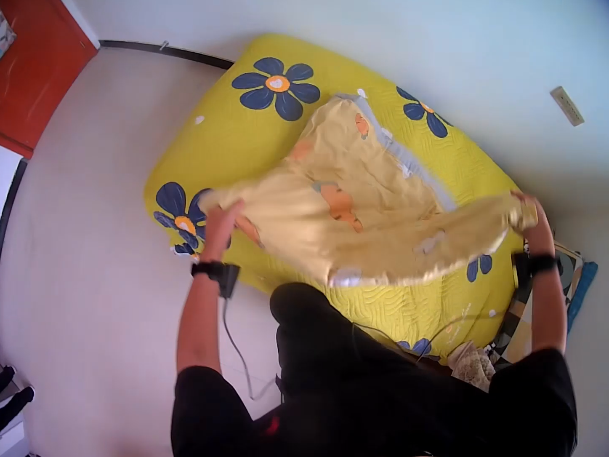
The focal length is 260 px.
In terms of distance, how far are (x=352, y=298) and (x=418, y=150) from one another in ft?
1.964

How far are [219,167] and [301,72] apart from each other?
47.9 cm

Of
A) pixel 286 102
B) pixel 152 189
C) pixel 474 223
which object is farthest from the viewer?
pixel 286 102

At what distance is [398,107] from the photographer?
891mm

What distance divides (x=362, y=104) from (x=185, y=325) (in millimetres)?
790

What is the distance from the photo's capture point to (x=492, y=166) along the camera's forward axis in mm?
907

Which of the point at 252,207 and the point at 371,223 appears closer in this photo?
the point at 252,207

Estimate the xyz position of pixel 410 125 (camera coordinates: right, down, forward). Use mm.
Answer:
(411, -401, 889)

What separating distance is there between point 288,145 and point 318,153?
0.133m

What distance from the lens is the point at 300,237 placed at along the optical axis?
1.855 ft

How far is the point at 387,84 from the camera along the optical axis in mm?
912

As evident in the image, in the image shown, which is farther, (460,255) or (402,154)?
(402,154)

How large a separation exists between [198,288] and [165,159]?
54.8 centimetres

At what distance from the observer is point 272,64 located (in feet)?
2.722

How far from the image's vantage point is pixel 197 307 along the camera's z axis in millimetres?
384

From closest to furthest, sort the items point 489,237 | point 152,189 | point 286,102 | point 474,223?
point 489,237 < point 474,223 < point 152,189 < point 286,102

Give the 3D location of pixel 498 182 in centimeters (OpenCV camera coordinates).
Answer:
(87.3, -21.7, 91.3)

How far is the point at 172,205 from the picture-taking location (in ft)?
2.309

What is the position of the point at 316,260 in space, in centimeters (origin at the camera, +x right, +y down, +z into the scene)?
(2.6, 6.9, 55.5)

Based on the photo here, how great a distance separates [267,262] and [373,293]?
0.372 metres

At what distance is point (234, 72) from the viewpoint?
829 mm

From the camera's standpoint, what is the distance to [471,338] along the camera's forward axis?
0.897 m
